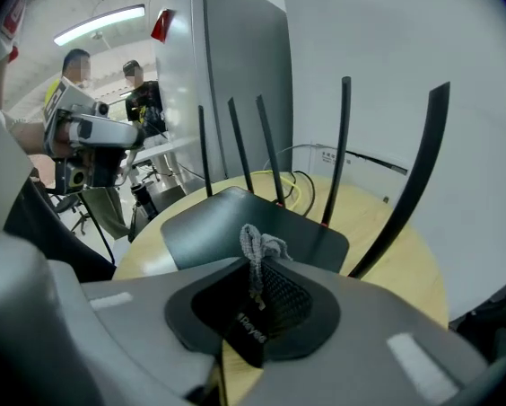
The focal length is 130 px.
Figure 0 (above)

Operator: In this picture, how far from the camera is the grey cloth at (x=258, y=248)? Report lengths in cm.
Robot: 10.8 centimetres
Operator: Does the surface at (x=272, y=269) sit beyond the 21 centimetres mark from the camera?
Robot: nope
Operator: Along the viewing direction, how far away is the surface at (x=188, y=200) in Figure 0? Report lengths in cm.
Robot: 34.8 centimetres
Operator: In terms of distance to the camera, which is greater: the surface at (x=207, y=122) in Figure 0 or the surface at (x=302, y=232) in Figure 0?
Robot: the surface at (x=207, y=122) in Figure 0
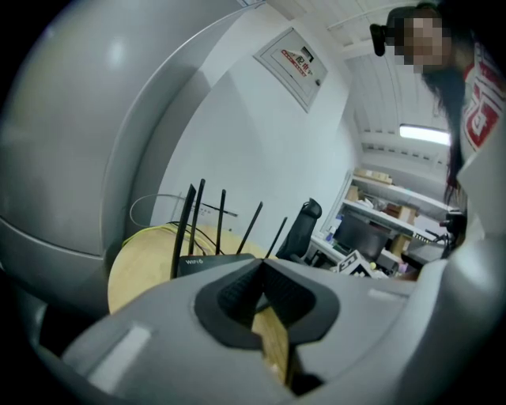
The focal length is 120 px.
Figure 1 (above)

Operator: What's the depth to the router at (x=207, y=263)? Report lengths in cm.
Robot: 25.4 centimetres
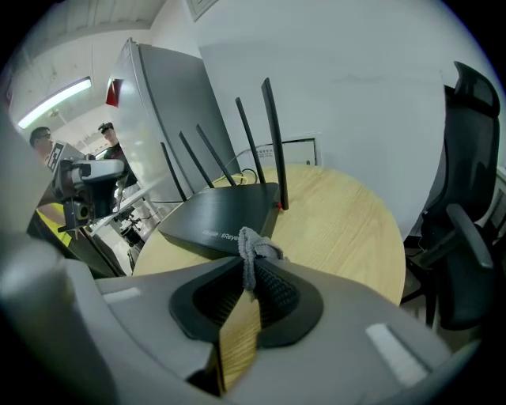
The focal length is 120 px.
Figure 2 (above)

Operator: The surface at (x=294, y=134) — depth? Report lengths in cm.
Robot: 40.0 centimetres
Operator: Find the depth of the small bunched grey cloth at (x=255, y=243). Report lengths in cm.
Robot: 10.9 centimetres
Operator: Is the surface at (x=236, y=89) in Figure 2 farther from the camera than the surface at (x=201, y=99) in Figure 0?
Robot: yep
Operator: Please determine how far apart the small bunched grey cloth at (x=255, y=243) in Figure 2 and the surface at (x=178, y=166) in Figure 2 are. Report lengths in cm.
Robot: 50.4 centimetres
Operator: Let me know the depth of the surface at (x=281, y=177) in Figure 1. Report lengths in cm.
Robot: 70.4 centimetres
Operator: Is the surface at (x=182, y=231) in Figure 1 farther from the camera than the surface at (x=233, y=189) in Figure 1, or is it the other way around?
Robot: the surface at (x=233, y=189) in Figure 1
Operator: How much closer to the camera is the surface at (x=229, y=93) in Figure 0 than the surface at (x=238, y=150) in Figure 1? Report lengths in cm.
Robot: 16.8 centimetres
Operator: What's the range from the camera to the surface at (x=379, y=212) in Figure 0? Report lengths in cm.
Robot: 23.0 centimetres
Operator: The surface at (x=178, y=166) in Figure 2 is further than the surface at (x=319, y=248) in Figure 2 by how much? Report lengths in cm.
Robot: 31.6 centimetres
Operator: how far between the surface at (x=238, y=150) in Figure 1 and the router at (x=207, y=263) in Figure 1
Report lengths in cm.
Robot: 47.8 centimetres
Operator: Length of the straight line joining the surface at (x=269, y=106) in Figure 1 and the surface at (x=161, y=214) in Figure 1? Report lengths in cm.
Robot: 74.1 centimetres
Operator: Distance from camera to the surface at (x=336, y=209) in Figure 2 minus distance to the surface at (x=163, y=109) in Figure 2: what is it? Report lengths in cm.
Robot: -17.2 centimetres
